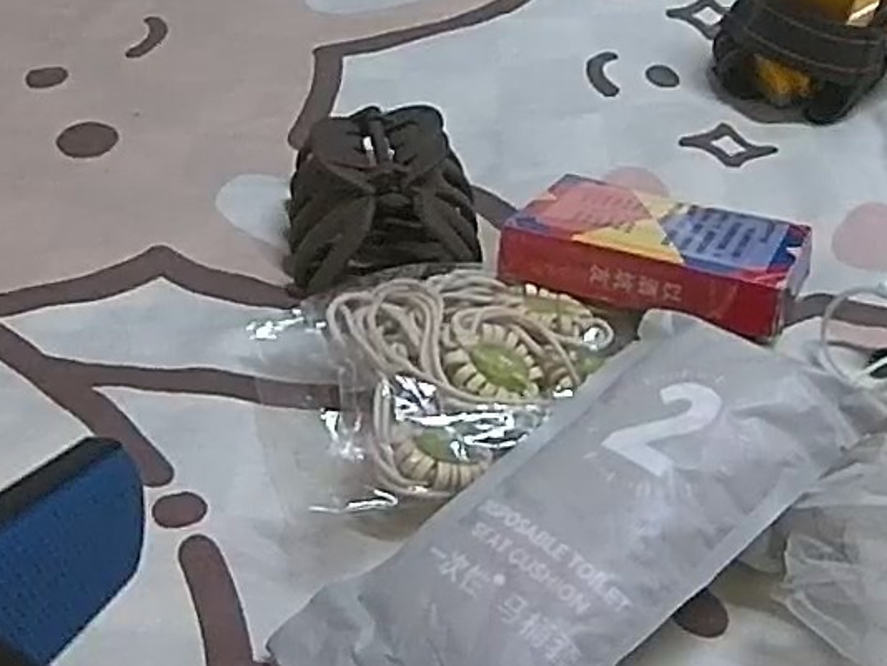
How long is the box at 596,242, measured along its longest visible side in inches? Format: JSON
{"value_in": 3.6}
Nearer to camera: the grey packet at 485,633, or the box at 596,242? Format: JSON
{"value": "grey packet"}
